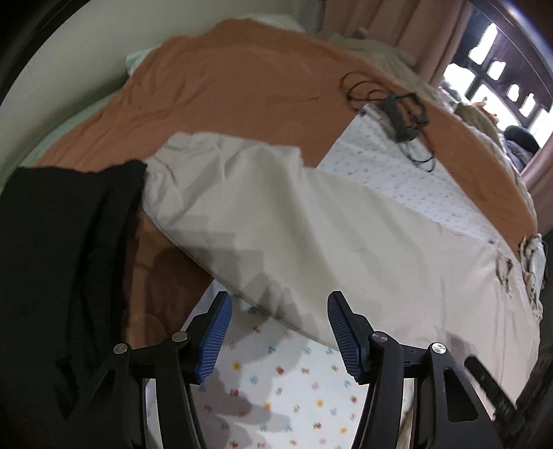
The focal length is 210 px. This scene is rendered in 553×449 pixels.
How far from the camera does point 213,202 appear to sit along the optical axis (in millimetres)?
211

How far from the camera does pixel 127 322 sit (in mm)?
139

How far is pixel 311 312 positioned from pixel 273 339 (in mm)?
43

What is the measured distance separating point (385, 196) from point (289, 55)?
0.384 metres

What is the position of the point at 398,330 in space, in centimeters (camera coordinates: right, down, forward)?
(13.5, 10.5, 19.3)

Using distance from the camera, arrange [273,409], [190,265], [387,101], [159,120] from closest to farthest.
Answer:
[273,409]
[190,265]
[159,120]
[387,101]

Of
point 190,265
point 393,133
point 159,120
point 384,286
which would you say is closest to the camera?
point 190,265

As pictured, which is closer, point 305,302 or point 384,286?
point 305,302

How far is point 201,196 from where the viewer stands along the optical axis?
210 mm

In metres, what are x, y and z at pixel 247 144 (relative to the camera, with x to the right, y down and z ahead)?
(-0.042, -0.126, 0.268)

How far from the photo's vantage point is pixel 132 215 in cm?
18.6

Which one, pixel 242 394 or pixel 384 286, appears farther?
pixel 384 286

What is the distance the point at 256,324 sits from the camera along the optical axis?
0.169 metres

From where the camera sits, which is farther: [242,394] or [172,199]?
[172,199]

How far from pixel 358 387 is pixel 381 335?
0.138 meters

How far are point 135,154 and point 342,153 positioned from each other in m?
0.335

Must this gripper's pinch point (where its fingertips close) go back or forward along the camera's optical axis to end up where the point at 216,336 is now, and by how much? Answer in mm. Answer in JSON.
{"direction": "back", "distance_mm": 48}

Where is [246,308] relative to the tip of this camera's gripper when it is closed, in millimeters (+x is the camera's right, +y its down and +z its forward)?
(-27, 27, 43)

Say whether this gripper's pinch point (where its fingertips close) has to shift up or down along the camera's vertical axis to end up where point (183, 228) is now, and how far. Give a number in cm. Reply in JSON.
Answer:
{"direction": "up", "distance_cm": 4.3}

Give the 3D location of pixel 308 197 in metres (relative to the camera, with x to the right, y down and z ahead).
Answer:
(0.036, -0.048, 0.252)

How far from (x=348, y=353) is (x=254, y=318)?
111 mm

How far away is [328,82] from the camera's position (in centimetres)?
37.3

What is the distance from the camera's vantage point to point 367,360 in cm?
6.3

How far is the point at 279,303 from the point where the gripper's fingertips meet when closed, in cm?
5.5

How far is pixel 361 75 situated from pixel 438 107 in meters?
0.268

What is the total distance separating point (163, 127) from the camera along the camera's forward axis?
26.6cm

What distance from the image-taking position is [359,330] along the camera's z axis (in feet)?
0.253
